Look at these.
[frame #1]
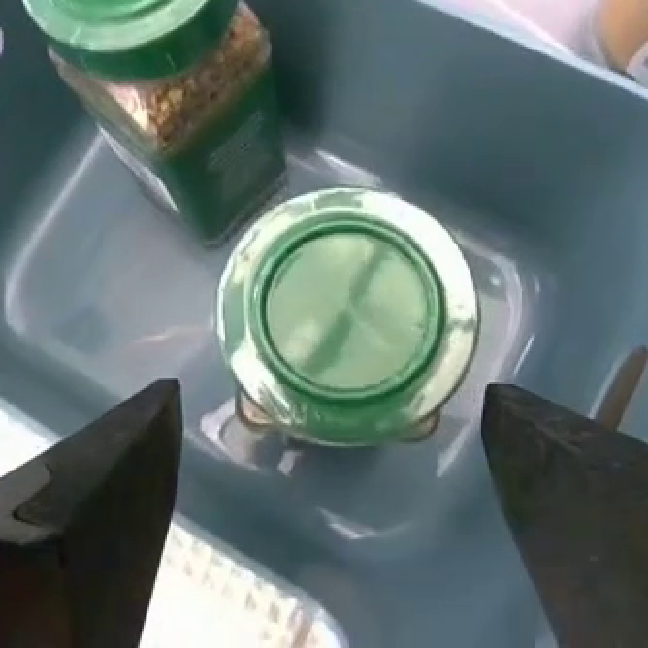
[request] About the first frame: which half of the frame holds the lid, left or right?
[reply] left
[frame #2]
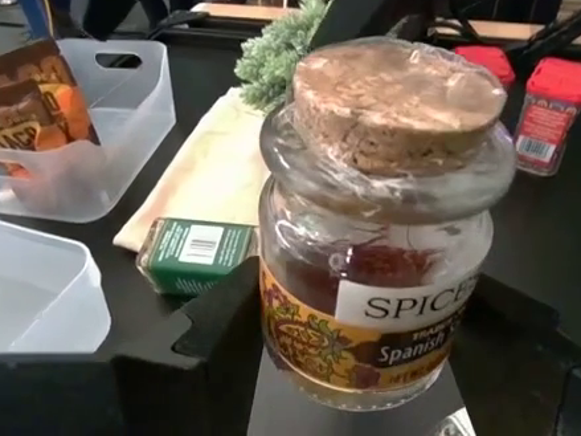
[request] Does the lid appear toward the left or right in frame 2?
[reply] right
